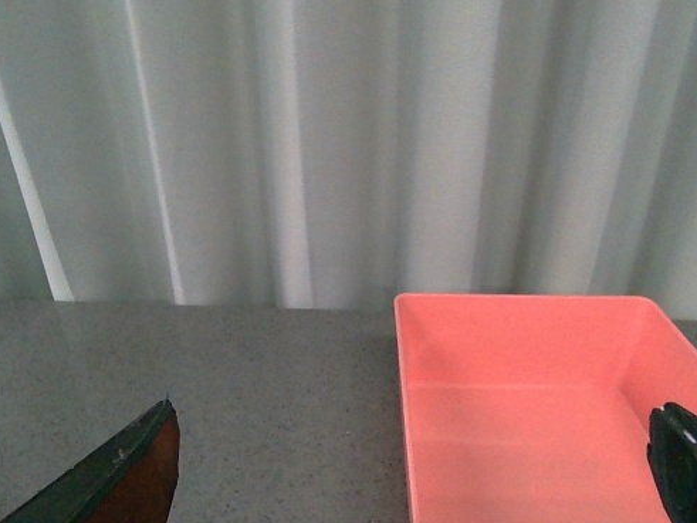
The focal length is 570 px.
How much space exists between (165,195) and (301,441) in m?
0.322

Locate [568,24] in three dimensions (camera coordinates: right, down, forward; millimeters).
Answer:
(219, -235, 568)

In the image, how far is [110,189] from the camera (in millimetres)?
695

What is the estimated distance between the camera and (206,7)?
584 mm

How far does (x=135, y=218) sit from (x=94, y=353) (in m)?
0.181

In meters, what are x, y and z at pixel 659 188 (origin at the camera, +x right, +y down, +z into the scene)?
(0.357, -0.084, 0.645)

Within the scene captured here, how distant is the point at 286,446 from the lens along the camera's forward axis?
19.45 inches

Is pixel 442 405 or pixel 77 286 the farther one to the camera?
pixel 77 286

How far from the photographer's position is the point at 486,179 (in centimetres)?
62.4

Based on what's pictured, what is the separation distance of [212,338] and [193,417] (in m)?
0.131

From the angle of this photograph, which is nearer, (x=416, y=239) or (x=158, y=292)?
(x=416, y=239)

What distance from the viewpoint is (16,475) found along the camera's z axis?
0.469m

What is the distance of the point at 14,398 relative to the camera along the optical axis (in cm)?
55.8

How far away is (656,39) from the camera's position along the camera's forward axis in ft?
1.771

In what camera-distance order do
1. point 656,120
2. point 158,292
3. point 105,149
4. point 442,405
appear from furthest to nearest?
point 158,292 → point 105,149 → point 656,120 → point 442,405

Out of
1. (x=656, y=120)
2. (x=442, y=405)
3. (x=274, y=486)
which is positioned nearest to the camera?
(x=274, y=486)

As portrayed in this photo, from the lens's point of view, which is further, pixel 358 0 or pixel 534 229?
pixel 534 229

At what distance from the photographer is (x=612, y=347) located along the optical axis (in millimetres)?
542

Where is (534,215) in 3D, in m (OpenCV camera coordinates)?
(0.222, -0.055, 0.675)

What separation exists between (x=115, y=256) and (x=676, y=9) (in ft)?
2.237

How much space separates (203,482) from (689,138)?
600mm

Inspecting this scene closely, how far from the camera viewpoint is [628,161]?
0.599 metres

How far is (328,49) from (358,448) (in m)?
0.386
